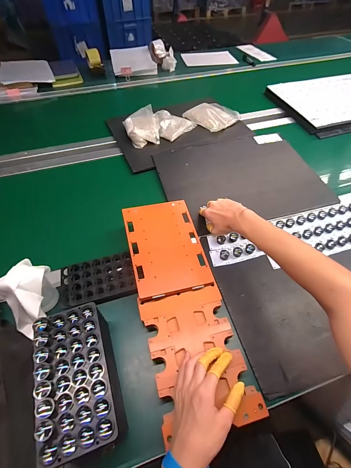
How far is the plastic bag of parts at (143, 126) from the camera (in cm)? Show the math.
Edge pixels: (141, 107), (158, 144)
Actual size: about 14.7 cm
Apparent size = sqrt((158 - 141)^2 + (144 - 107)^2) = 41 px
Focal length: about 250 px
Distance from the camera = focal length * actual size / apparent size = 250 * 14.7 / 41 = 89.6 cm
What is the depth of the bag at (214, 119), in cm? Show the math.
Edge pixels: (182, 115), (239, 120)
Actual size: about 22.8 cm
Apparent size = sqrt((239 - 182)^2 + (120 - 115)^2) = 57 px
Distance from the camera = focal length * actual size / apparent size = 250 * 22.8 / 57 = 100.0 cm
